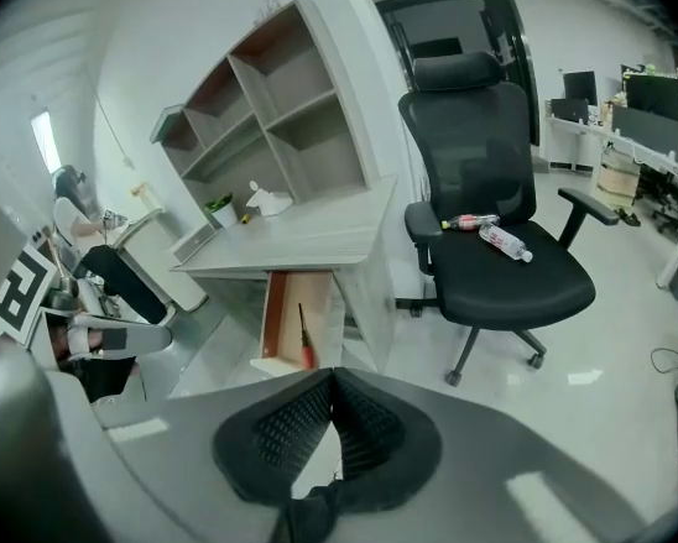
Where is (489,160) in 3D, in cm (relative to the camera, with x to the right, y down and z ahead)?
(57.9, -43.2, 55.6)

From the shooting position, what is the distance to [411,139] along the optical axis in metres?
0.63

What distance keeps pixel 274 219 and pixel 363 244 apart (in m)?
0.43

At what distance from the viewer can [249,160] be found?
0.71 metres

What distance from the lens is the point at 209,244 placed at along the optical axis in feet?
2.43

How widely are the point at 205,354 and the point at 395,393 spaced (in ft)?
4.01

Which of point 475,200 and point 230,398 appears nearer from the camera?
point 230,398

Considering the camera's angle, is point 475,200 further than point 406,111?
Yes

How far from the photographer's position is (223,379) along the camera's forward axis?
970 mm

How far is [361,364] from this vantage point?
0.78 m

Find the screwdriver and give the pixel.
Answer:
[306,334]

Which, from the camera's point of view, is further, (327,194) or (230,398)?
(327,194)

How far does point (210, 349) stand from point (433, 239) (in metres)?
1.23

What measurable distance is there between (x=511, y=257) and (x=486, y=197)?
29.5 centimetres

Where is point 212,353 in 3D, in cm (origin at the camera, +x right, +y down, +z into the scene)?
(-75.1, 48.2, 93.6)

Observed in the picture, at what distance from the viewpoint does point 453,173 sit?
64.2cm

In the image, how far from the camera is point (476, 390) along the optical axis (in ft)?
1.94

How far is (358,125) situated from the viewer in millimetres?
433
